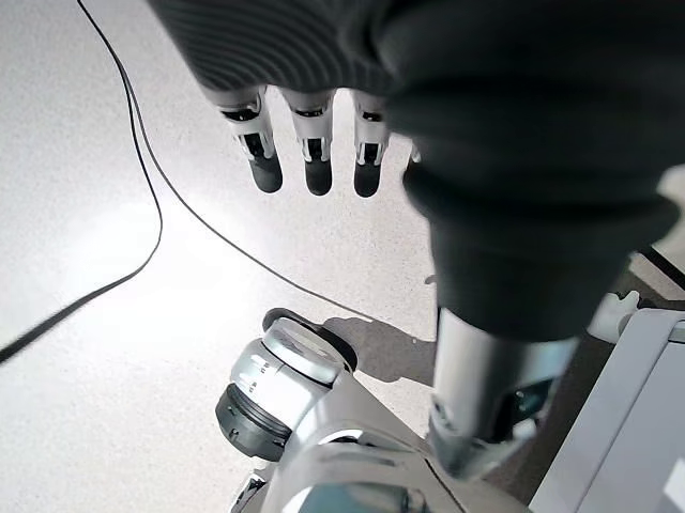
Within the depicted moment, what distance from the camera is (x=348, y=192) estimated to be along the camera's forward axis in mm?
655

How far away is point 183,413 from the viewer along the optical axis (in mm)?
585

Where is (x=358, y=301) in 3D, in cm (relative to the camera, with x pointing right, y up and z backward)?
(4.1, -4.0, -63.7)

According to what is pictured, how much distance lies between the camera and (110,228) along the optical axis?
593 mm

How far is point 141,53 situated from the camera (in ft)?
2.028

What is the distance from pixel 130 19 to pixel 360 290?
667 mm

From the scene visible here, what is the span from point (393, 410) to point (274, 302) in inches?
12.01

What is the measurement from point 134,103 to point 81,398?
53.8 centimetres

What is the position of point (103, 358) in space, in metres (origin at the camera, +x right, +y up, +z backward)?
(-0.410, -0.136, -0.578)

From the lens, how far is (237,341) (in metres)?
0.606

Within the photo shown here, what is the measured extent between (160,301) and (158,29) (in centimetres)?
51.3

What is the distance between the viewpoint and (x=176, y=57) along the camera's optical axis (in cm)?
62.5

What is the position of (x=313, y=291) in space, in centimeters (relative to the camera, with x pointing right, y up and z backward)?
(-4.7, -1.9, -63.0)

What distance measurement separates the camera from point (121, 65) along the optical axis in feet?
2.018

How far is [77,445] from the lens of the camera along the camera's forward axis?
565mm

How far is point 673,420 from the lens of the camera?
41.9 centimetres

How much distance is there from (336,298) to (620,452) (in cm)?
48.0

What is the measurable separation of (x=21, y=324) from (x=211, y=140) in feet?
1.515
